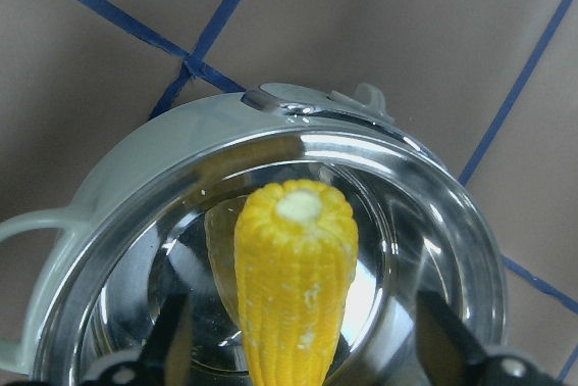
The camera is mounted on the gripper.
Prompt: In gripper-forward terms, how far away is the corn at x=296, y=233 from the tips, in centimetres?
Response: About 7.3 centimetres, forward only.

